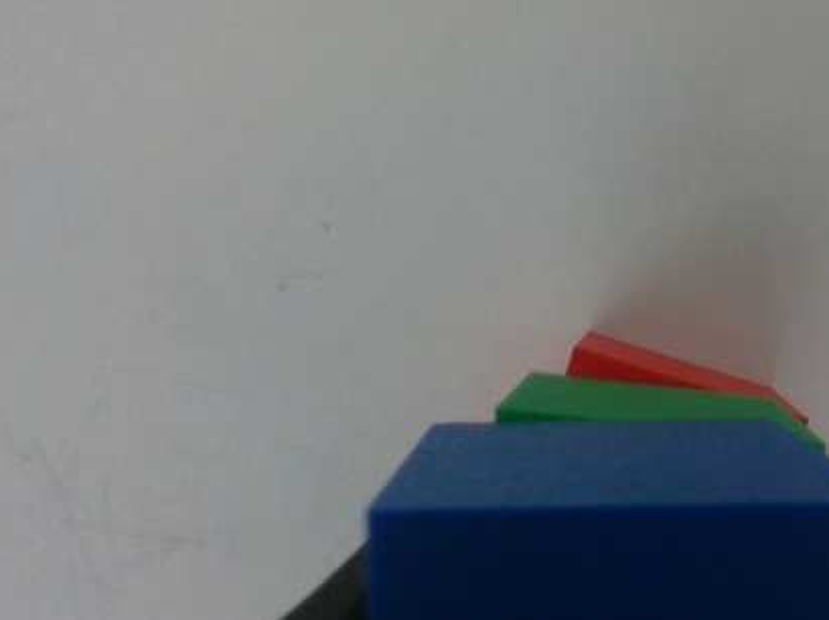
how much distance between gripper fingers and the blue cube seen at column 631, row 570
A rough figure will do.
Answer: approx. 3cm
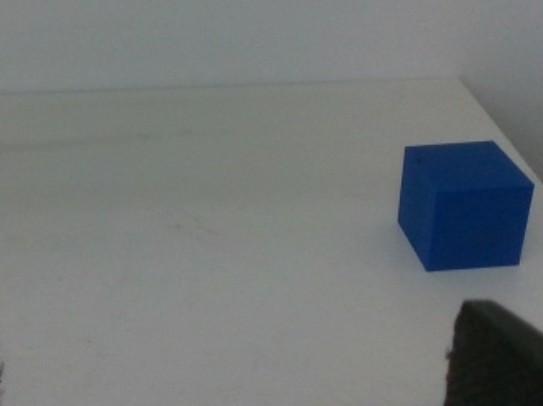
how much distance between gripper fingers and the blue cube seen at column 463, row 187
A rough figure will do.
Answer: approx. 29cm
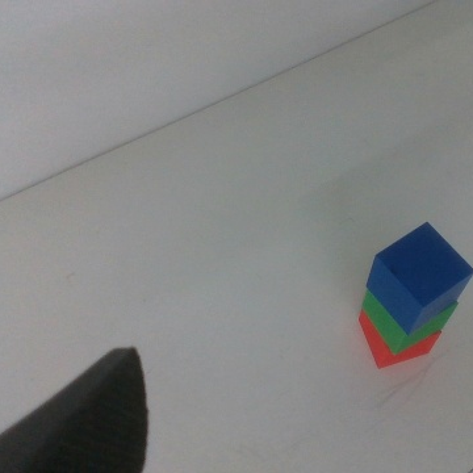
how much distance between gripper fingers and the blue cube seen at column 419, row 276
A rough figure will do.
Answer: approx. 29cm
